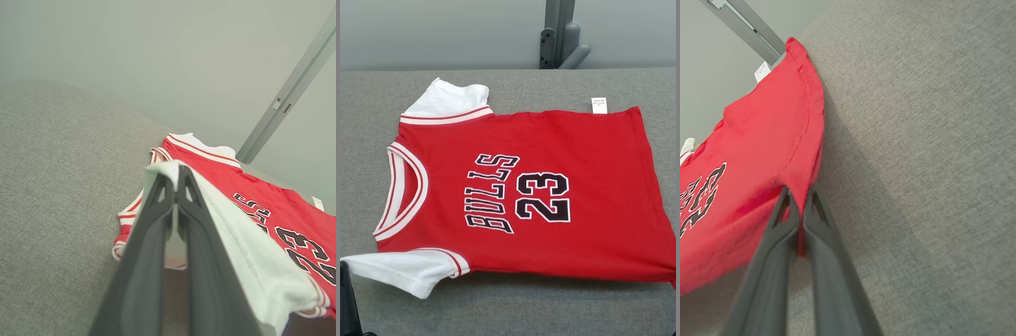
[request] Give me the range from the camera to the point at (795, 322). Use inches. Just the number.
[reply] 6
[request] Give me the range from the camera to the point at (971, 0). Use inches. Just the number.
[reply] 7
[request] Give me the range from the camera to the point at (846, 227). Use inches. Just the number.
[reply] 6
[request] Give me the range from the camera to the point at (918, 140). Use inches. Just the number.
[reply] 6
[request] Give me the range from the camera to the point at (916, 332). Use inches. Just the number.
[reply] 5
